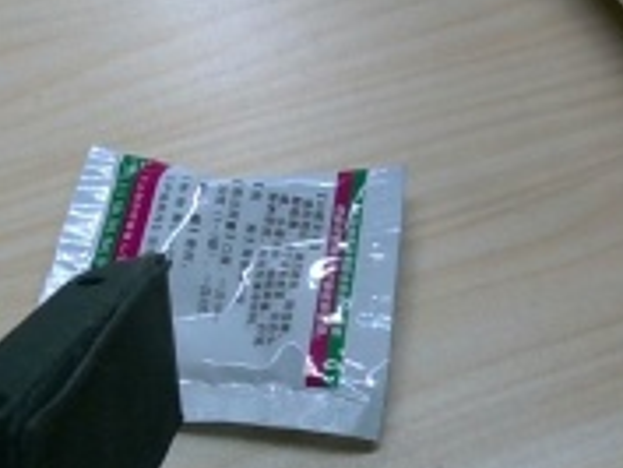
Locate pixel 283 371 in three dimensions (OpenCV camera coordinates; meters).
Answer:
(-0.006, 0.030, 0.167)

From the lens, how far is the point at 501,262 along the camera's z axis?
0.186 metres

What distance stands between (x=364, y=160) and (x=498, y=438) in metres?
0.084

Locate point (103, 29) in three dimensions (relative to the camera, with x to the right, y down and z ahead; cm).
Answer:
(-6.4, -6.4, 24.9)

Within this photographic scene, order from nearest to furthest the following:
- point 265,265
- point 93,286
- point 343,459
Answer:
point 93,286 → point 343,459 → point 265,265

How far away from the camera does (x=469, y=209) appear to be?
0.197 m

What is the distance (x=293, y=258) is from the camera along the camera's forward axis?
0.182 metres

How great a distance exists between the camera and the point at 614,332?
0.565 ft

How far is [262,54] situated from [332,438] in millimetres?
125

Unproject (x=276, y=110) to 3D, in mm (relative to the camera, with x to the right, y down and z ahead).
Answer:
(-9, -35, 223)

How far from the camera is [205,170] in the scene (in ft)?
0.695

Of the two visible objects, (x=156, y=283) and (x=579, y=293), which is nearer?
(x=156, y=283)

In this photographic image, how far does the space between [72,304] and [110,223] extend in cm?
10.7

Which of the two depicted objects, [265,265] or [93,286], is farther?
[265,265]

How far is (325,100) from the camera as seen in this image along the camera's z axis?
8.83 inches

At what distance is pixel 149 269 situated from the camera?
0.097m

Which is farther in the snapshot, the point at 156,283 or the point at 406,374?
the point at 406,374

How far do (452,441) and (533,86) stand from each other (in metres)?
0.113

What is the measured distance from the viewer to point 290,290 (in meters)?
0.178

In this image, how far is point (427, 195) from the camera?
0.200 metres

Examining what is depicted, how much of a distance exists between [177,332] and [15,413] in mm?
108

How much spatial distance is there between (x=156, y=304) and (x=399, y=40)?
163 millimetres

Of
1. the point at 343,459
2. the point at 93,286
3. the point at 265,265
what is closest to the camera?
the point at 93,286
